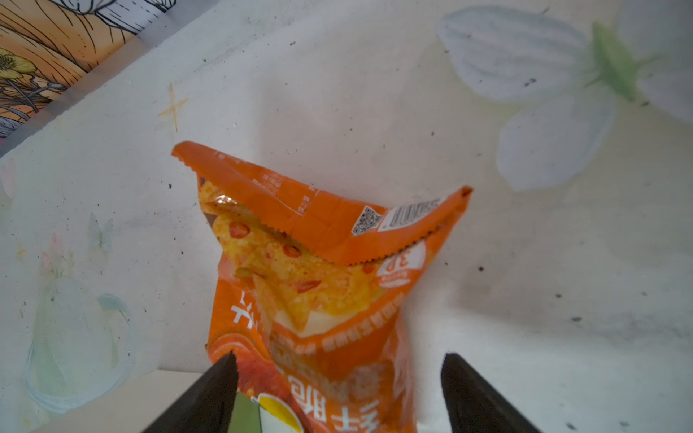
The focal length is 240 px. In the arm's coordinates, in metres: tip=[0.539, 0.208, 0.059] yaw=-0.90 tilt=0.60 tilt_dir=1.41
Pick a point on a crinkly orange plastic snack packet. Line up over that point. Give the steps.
Crinkly orange plastic snack packet: at (326, 259)
Spot straight below the gripper: (336, 368)
Error right in the picture ≈ -0.009 m
Error up in the picture ≈ 0.038 m
Picture right, in the arm's axes = (cos(yaw), sin(yaw)) = (cos(-0.90), sin(-0.90)) = (0.622, -0.783)
Picture up, in the arm's axes = (-sin(yaw), cos(yaw)) = (0.783, 0.622)
Move = error right × picture right + error up × picture up = -0.009 × (0.622, -0.783) + 0.038 × (0.783, 0.622) = (0.024, 0.031) m
Goal = tip + move = (0.539, 0.208) + (0.024, 0.031) = (0.563, 0.239) m
Distance to move = √(0.024² + 0.031²) = 0.039 m
Lined up to begin with (within 0.02 m)? 0.039 ≥ 0.02, so no
